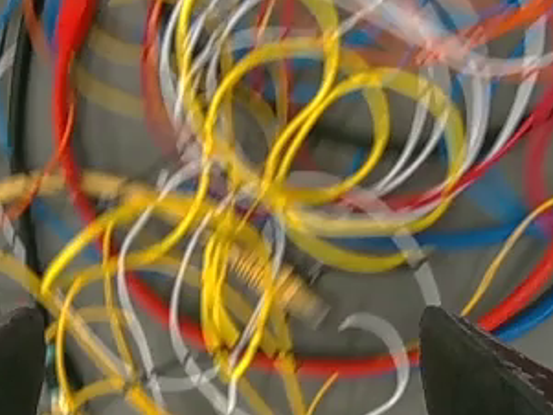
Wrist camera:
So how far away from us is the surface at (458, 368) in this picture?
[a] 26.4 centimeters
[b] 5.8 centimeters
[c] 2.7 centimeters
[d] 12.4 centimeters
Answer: [d]
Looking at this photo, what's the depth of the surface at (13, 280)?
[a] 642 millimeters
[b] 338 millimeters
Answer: [b]
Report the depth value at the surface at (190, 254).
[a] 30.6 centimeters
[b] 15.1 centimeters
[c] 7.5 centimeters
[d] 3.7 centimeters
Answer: [a]
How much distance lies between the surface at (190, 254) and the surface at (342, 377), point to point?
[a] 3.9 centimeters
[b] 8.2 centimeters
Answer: [b]
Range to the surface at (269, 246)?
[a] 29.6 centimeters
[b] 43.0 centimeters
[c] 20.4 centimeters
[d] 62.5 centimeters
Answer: [a]
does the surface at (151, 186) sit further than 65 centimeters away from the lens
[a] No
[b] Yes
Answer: [a]
